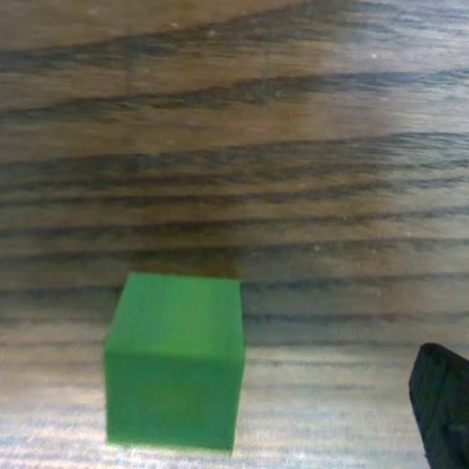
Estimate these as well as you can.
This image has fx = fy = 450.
the green cube at (173, 360) z-depth (metres)	0.079
horizontal and vertical TCP correction for the green cube at (173, 360) (metres)	left: 0.005 and up: 0.016
